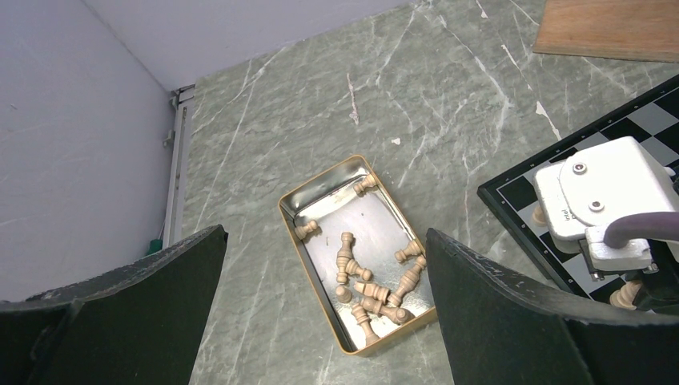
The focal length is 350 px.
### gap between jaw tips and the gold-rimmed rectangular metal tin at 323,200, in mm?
294 millimeters.

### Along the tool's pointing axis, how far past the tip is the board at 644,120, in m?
0.211 meters.

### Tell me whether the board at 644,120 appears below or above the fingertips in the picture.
Above.

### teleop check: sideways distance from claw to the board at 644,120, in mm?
Right 328 millimeters.

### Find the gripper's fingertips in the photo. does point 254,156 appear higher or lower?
Higher.

